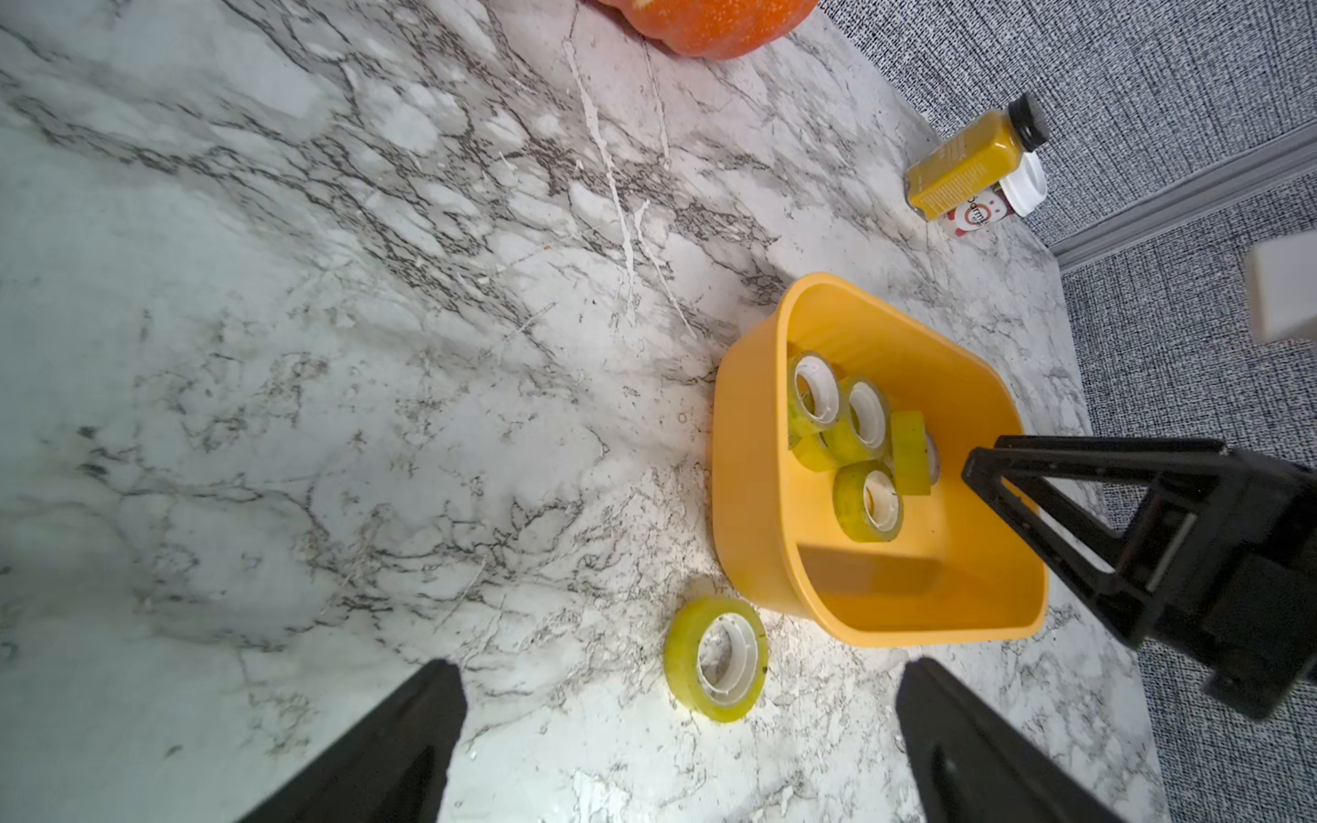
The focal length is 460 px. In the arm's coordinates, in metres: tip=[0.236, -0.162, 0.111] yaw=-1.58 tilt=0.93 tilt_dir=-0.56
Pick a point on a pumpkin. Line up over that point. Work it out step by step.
Pumpkin: at (715, 29)
Where the gripper would land: (523, 627)
Error right in the image ≈ 0.062 m
Error up in the image ≈ 0.278 m
Image right, in the arm's axes = (cos(yaw), sin(yaw)) = (cos(-1.58), sin(-1.58)) = (-0.009, -1.000)
Image up, in the arm's axes = (-sin(yaw), cos(yaw)) = (1.000, -0.009)
Move = error right × image right + error up × image up = 0.062 × (-0.009, -1.000) + 0.278 × (1.000, -0.009) = (0.277, -0.065) m
Target = tip + move = (0.236, -0.162) + (0.277, -0.065) = (0.513, -0.227) m
Distance to move = √(0.277² + (-0.065)²) = 0.285 m
Already lined up (within 0.02 m)? 0.285 ≥ 0.02, so no
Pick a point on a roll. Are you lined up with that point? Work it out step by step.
Roll: at (715, 624)
Where the gripper would land: (523, 627)
Error right in the image ≈ 0.087 m
Error up in the image ≈ -0.003 m
Image right, in the arm's axes = (cos(yaw), sin(yaw)) = (cos(-1.58), sin(-1.58)) = (-0.009, -1.000)
Image up, in the arm's axes = (-sin(yaw), cos(yaw)) = (1.000, -0.009)
Move = error right × image right + error up × image up = 0.087 × (-0.009, -1.000) + (-0.003) × (1.000, -0.009) = (-0.004, -0.087) m
Target = tip + move = (0.236, -0.162) + (-0.004, -0.087) = (0.232, -0.249) m
Distance to move = √((-0.004)² + (-0.087)²) = 0.087 m
Lined up (within 0.02 m)? 0.087 ≥ 0.02, so no
